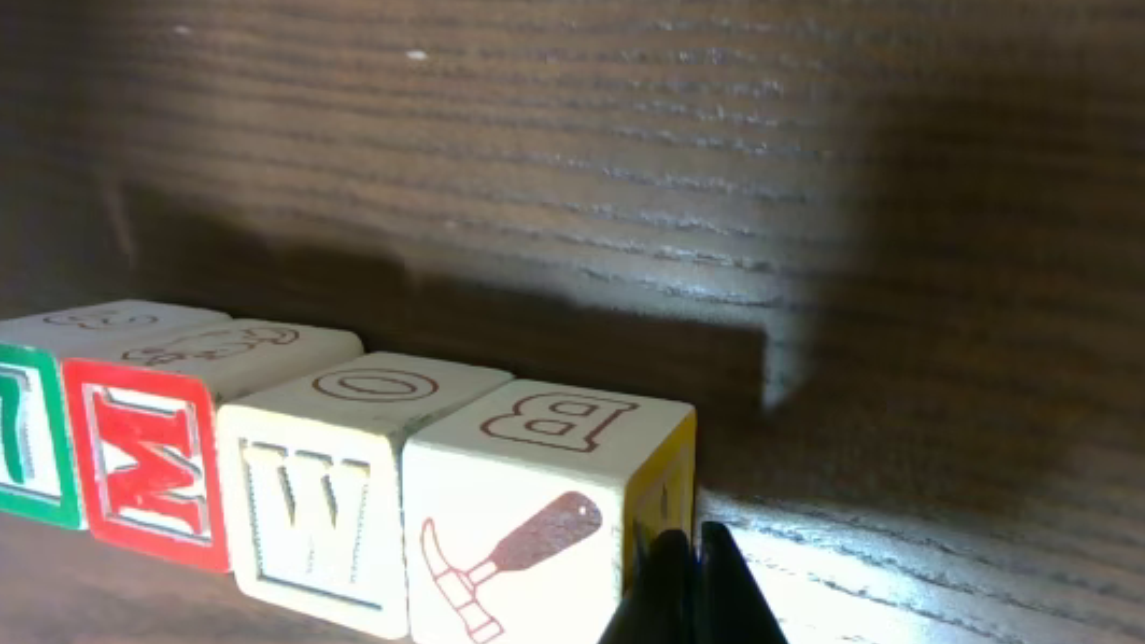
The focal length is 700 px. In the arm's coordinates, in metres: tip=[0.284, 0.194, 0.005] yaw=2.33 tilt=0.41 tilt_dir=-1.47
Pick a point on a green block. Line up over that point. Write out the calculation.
Green block: pixel (37, 494)
Going straight down, the gripper lands at: (706, 532)
Gap right in the picture ≈ -0.107 m
Gap up in the picture ≈ 0.002 m
Picture right, in the arm's axes = (cos(yaw), sin(yaw)) = (cos(2.33), sin(2.33)) = (-0.688, 0.725)
Picture up, in the arm's axes = (-sin(yaw), cos(yaw)) = (-0.725, -0.688)
Move = gap right × picture right + gap up × picture up = -0.107 × (-0.688, 0.725) + 0.002 × (-0.725, -0.688) = (0.072, -0.079) m
New position = tip + move = (0.284, 0.194) + (0.072, -0.079) = (0.356, 0.115) m
Length of the move = √(0.072² + (-0.079)²) = 0.107 m
Already lined up (within 0.02 m)? 0.107 ≥ 0.02, so no
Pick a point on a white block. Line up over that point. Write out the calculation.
White block: pixel (315, 436)
Going straight down, the gripper lands at: (706, 532)
Gap right in the picture ≈ -0.044 m
Gap up in the picture ≈ 0.021 m
Picture right, in the arm's axes = (cos(yaw), sin(yaw)) = (cos(2.33), sin(2.33)) = (-0.688, 0.725)
Picture up, in the arm's axes = (-sin(yaw), cos(yaw)) = (-0.725, -0.688)
Move = gap right × picture right + gap up × picture up = -0.044 × (-0.688, 0.725) + 0.021 × (-0.725, -0.688) = (0.015, -0.046) m
New position = tip + move = (0.284, 0.194) + (0.015, -0.046) = (0.299, 0.148) m
Length of the move = √(0.015² + (-0.046)²) = 0.048 m
Already lined up (within 0.02 m)? 0.048 ≥ 0.02, so no
